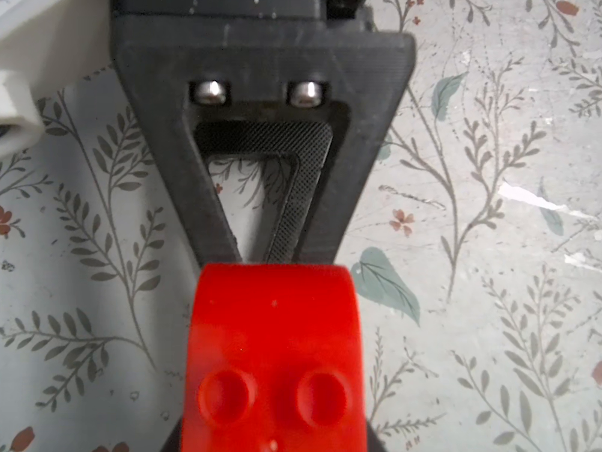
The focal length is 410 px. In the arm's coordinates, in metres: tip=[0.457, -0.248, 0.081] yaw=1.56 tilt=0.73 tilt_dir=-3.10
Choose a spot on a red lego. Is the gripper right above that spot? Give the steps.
Red lego: pixel (274, 405)
Spot straight below the gripper: (268, 431)
Error right in the picture ≈ 0.002 m
Error up in the picture ≈ 0.010 m
Picture right, in the arm's axes = (cos(yaw), sin(yaw)) = (cos(1.56), sin(1.56)) = (0.011, 1.000)
Picture up, in the arm's axes = (-sin(yaw), cos(yaw)) = (-1.000, 0.011)
Move = error right × picture right + error up × picture up = 0.002 × (0.011, 1.000) + 0.010 × (-1.000, 0.011) = (-0.010, 0.002) m
New position = tip + move = (0.457, -0.248) + (-0.010, 0.002) = (0.447, -0.246) m
Distance to move = √((-0.010)² + 0.002²) = 0.010 m
Lined up (within 0.02 m)? 0.010 < 0.02, so yes
